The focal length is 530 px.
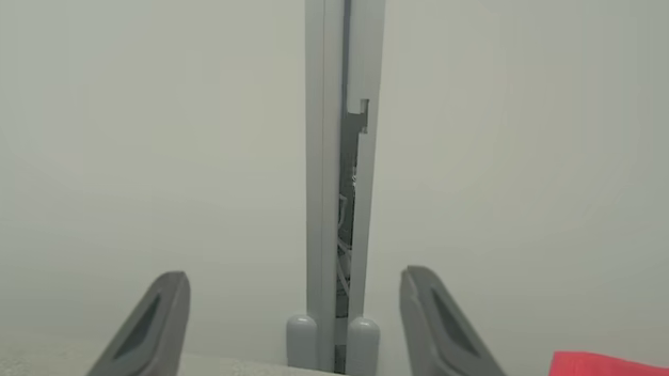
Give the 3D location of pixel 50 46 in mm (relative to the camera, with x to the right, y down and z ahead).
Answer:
(-317, -158, 578)

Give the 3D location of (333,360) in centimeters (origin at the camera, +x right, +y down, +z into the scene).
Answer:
(-0.2, 21.5, 64.3)

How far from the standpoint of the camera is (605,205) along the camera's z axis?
1.785ft

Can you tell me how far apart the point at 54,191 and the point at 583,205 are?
0.599 metres

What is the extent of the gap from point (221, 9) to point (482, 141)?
0.967ft

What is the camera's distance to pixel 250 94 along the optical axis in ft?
1.857

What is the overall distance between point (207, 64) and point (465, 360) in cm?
52.7

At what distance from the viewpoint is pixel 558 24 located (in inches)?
19.94

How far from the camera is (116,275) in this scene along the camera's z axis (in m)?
0.652

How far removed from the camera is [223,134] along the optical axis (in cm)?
58.1

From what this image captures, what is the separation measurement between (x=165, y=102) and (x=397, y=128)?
0.253m

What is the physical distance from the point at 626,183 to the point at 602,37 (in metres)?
0.140

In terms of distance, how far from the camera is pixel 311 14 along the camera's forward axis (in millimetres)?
537

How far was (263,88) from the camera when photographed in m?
0.562

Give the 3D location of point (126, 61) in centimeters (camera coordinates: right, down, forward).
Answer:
(-22.8, -13.8, 57.2)

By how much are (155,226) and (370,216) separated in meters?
0.260

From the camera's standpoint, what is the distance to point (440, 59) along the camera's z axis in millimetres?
533

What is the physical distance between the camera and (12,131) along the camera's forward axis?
2.013ft

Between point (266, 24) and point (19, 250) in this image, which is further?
point (19, 250)
